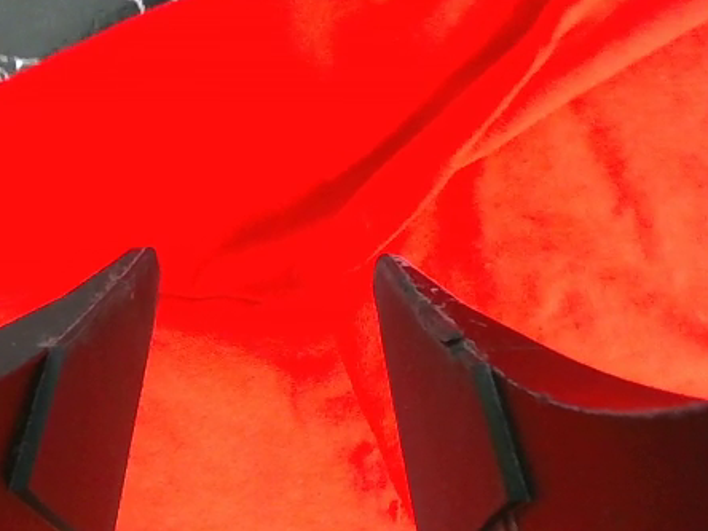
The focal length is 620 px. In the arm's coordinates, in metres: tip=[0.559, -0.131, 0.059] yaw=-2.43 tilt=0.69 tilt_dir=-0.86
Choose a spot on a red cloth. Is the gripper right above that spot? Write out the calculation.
Red cloth: pixel (506, 80)
Where the gripper would land: (266, 237)
Gap right in the image ≈ 0.061 m
Gap up in the image ≈ 0.045 m
Image right, in the arm's axes = (cos(yaw), sin(yaw)) = (cos(-2.43), sin(-2.43)) = (-0.757, -0.653)
Image up, in the arm's axes = (-sin(yaw), cos(yaw)) = (0.653, -0.757)
Move = gap right × image right + gap up × image up = 0.061 × (-0.757, -0.653) + 0.045 × (0.653, -0.757) = (-0.017, -0.074) m
New position = tip + move = (0.559, -0.131) + (-0.017, -0.074) = (0.542, -0.205) m
Distance to move = √((-0.017)² + (-0.074)²) = 0.076 m
Lined up (within 0.02 m)? 0.076 ≥ 0.02, so no
